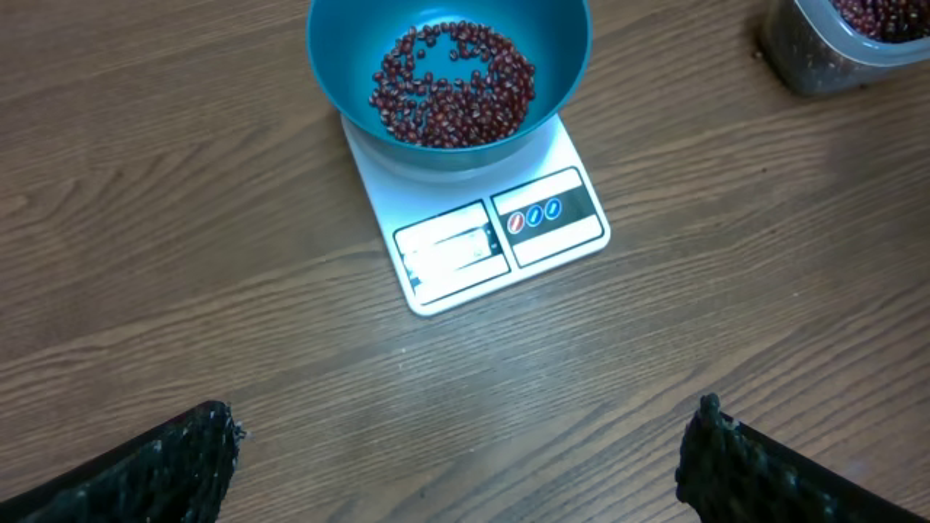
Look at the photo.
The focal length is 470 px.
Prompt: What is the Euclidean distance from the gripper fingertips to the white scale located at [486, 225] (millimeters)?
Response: 242

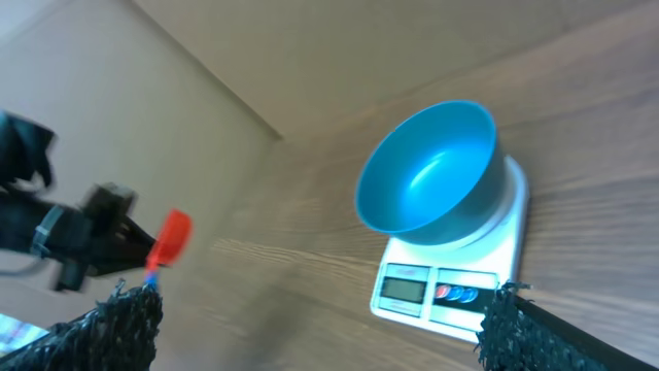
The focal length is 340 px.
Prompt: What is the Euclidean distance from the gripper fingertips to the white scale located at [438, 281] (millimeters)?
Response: 286

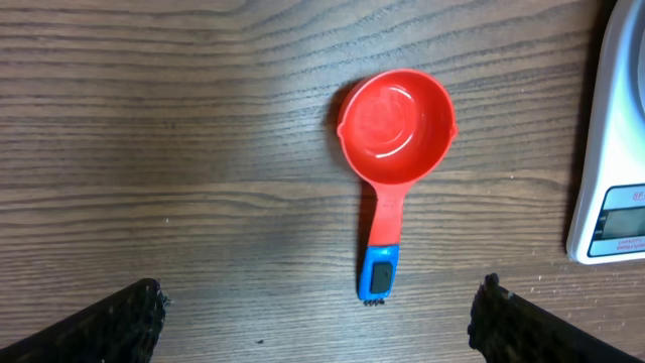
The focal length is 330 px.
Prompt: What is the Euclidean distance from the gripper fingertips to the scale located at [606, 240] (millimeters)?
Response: 242

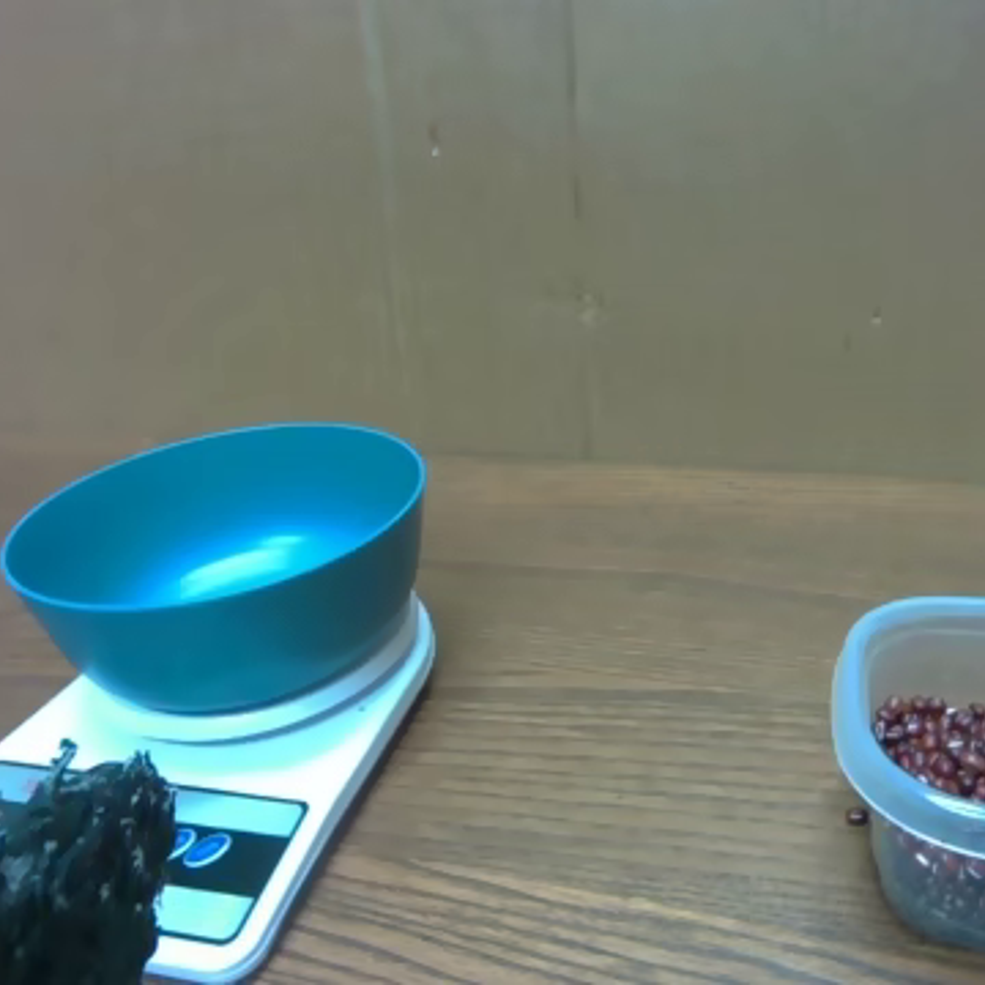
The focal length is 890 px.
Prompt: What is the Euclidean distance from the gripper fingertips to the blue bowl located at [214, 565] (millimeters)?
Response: 396

